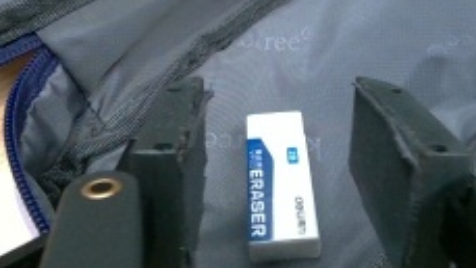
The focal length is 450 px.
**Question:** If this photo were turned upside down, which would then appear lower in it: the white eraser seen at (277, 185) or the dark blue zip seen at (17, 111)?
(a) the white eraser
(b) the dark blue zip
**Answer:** b

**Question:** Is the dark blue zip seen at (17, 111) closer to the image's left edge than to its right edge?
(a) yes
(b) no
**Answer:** a

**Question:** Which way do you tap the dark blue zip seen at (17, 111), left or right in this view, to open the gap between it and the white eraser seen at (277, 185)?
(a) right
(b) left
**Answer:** b

